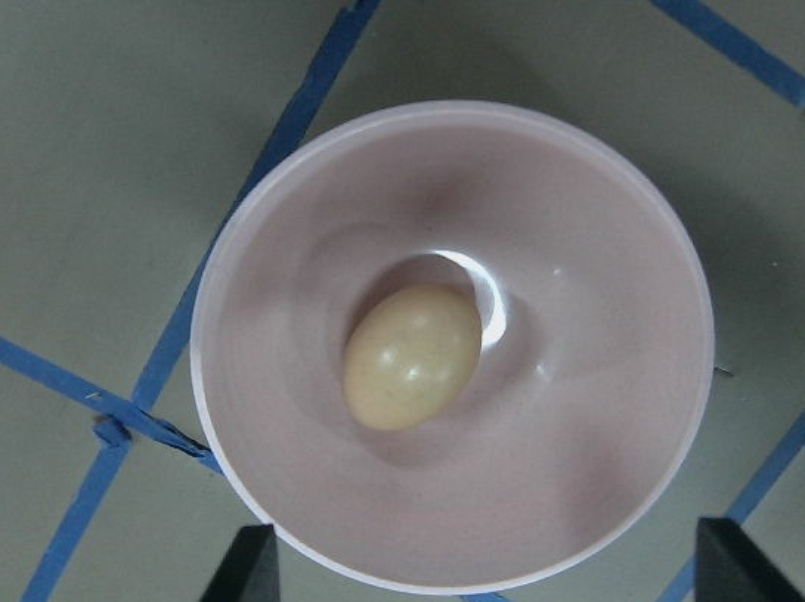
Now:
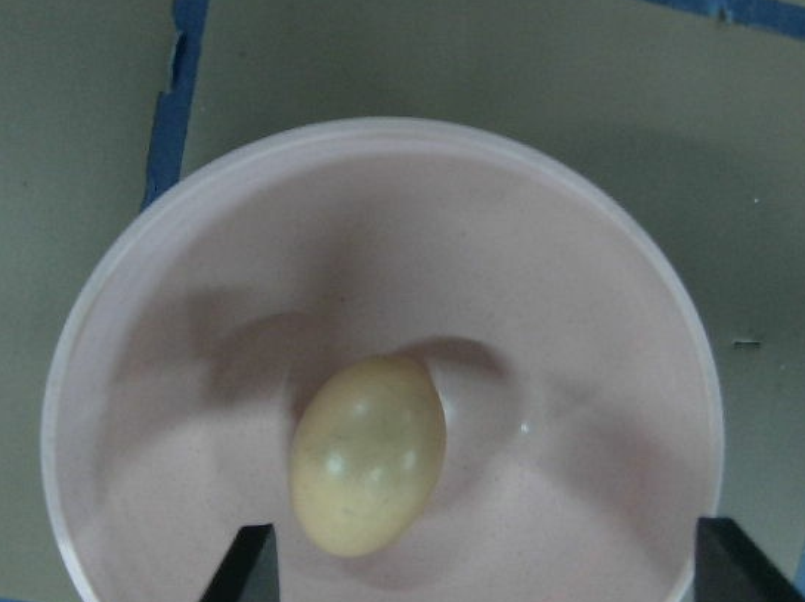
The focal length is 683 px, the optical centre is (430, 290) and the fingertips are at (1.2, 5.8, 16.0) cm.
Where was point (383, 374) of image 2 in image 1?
[448, 300]
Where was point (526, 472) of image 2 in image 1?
[522, 411]
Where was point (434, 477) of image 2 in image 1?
[459, 391]
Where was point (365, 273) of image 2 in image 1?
[455, 215]
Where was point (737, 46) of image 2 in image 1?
out of view
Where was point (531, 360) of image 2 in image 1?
[558, 327]
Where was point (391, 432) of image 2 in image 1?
[441, 347]
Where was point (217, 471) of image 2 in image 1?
[289, 329]
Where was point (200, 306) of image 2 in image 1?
[326, 204]
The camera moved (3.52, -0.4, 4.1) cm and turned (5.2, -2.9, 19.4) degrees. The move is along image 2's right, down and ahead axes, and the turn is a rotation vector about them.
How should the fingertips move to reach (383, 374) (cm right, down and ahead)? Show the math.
Match in image 1: (448, 300)
Lens distortion: small
With the camera's turn undone = (448, 300) rotated by (-5.2, 2.9, -19.4) degrees = (495, 349)
Disparity in x = 495 - 383 = 112 px
Pixels from centre = 495 - 430 = 65 px
Depth = (focal length · move right - pixels from centre · move ahead) / disparity = (683 · 3.52 - 65 · 4.1) / 112 = (2404.16 - 266.5) / 112 = 2137.66 / 112 = 19.1 cm
Right of the camera = (x - centre x) · depth / focal length = (383 - 430) · 19.1 / 683 = -1.3 cm
Down from the camera = (y - centre y) · depth / focal length = (374 - 290) · 19.1 / 683 = 2.3 cm
Offset = (right, down, depth) - fingertips = (-1.3, 2.3, 19.1) - (1.2, 5.8, 16.0) = (-2.5, -3.5, 3.1) cm
Between the fingers? no
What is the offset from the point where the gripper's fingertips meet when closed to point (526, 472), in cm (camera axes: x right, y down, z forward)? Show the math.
Match in image 1: (522, 411)
Lens distortion: small
With the camera's turn undone = (522, 411) rotated by (-5.2, 2.9, -19.4) degrees = (606, 432)
Disparity in x = 606 - 526 = 80 px
Pixels from centre = 606 - 430 = 176 px
Depth = (focal length · move right - pixels from centre · move ahead) / disparity = (683 · 3.52 - 176 · 4.1) / 80 = (2404.16 - 721.6) / 80 = 1682.56 / 80 = 21.0 cm
Right of the camera = (x - centre x) · depth / focal length = (526 - 430) · 21.0 / 683 = 3.0 cm
Down from the camera = (y - centre y) · depth / focal length = (472 - 290) · 21.0 / 683 = 5.6 cm
Offset = (right, down, depth) - fingertips = (3.0, 5.6, 21.0) - (1.2, 5.8, 16.0) = (1.8, -0.2, 5.0) cm
Between the fingers? no
